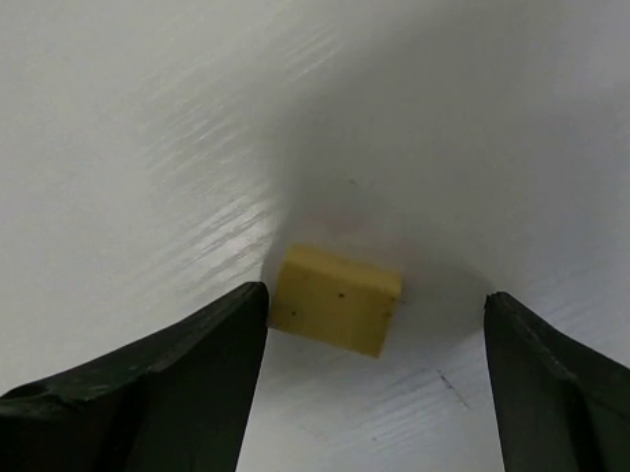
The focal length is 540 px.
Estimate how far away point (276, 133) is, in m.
0.141
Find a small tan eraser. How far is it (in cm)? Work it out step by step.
Location: (335, 300)
Opposite edges: (278, 282), (390, 317)
Size in the image = sqrt((390 - 278)^2 + (317 - 282)^2) = 117 px
True size: about 3.1 cm
Depth = focal length * true size / size in the image = 540 * 3.1 / 117 = 14.3 cm
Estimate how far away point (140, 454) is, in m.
0.079
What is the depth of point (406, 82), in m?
0.136
